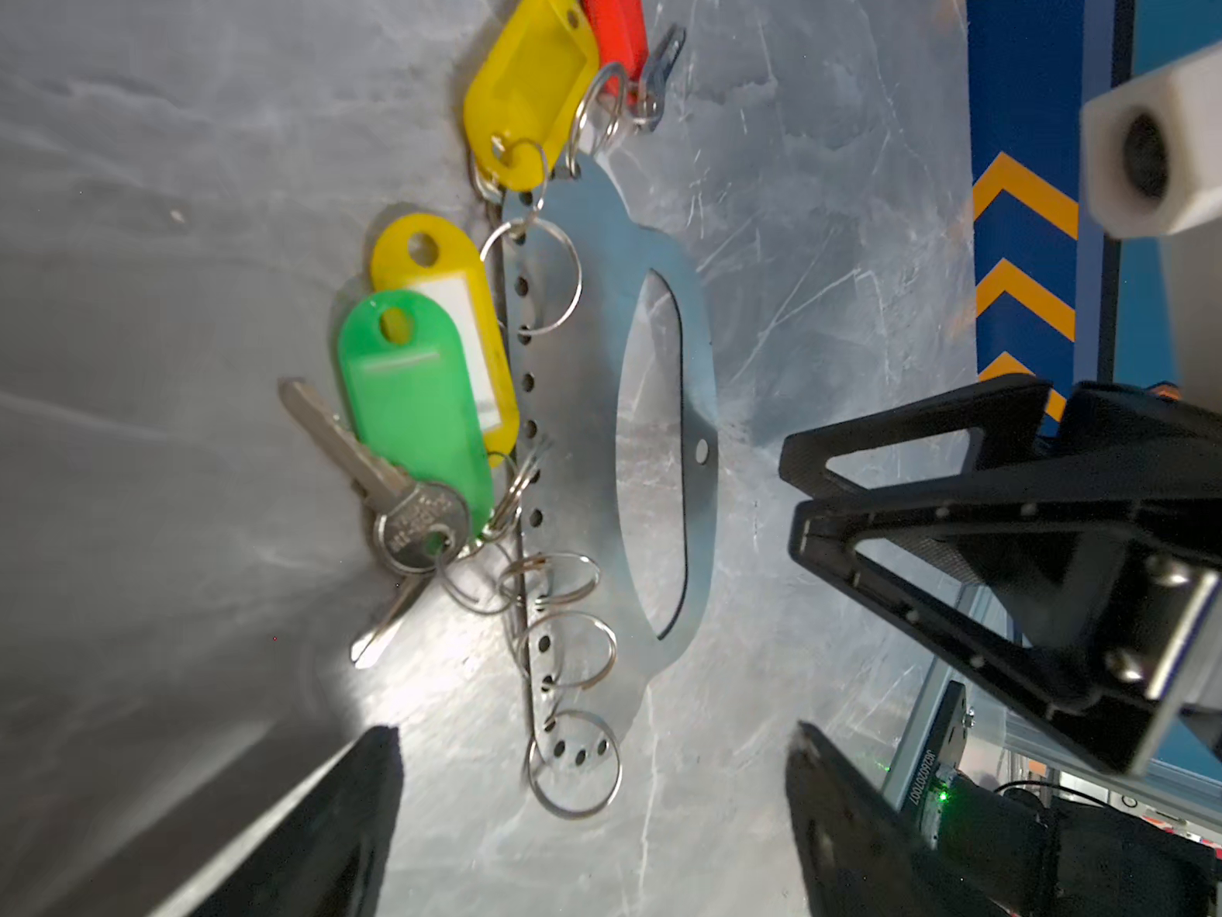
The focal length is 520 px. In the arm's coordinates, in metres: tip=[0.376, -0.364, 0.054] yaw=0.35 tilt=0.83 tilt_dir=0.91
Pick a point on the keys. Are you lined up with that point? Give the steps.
Keys: at (416, 517)
Where the gripper would land, going straight down: (480, 683)
Gap right in the picture: about -0.017 m
Gap up in the picture: about 0.039 m
Picture right, in the arm's axes = (cos(yaw), sin(yaw)) = (cos(0.35), sin(0.35)) = (0.939, 0.343)
Picture up, in the arm's axes = (-sin(yaw), cos(yaw)) = (-0.343, 0.939)
Move = gap right * picture right + gap up * picture up = -0.017 * (0.939, 0.343) + 0.039 * (-0.343, 0.939) = (-0.029, 0.031) m
New position = tip + move = (0.376, -0.364) + (-0.029, 0.031) = (0.347, -0.333) m
Length of the move = sqrt((-0.029)^2 + 0.031^2) = 0.042 m
Lined up (within 0.02 m)? 0.042 >= 0.02, so no
